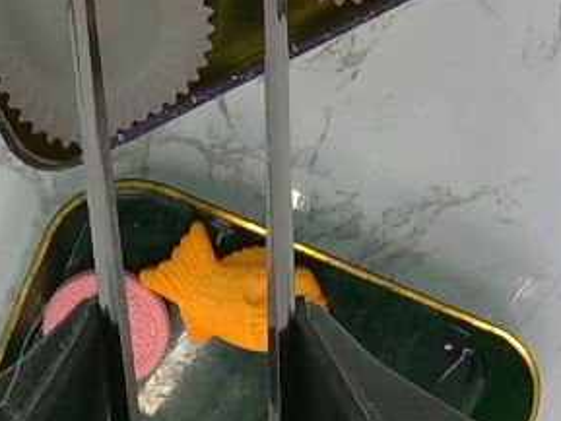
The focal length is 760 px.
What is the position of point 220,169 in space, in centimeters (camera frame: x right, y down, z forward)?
(-2.1, -1.4, 26.2)

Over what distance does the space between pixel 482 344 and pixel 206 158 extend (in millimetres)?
121

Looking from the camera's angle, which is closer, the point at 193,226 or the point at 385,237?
the point at 193,226

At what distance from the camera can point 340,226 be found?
27.3 centimetres

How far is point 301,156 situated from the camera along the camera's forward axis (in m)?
0.26

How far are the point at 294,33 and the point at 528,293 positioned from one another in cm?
13.8

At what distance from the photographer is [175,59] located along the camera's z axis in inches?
8.69

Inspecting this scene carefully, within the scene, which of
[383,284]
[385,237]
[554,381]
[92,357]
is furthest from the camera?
[554,381]

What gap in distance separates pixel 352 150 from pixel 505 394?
4.18 inches

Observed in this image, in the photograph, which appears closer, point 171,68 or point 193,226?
point 171,68

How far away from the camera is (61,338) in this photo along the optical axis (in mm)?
119

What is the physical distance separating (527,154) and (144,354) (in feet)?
0.50

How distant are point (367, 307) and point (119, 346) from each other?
0.15 m

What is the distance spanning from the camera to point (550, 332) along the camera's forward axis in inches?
11.58

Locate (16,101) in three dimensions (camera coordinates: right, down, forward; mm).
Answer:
(-73, -30, 203)

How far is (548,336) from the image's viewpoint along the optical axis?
294 mm

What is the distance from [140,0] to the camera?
0.730 ft

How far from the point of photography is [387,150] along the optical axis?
0.879 feet

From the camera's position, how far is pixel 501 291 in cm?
28.7

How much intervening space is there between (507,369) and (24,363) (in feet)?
0.70

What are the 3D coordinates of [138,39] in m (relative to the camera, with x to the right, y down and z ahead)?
(-0.043, -0.051, 0.225)

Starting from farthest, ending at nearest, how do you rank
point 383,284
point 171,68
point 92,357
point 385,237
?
point 385,237
point 383,284
point 171,68
point 92,357

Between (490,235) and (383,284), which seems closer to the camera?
(383,284)
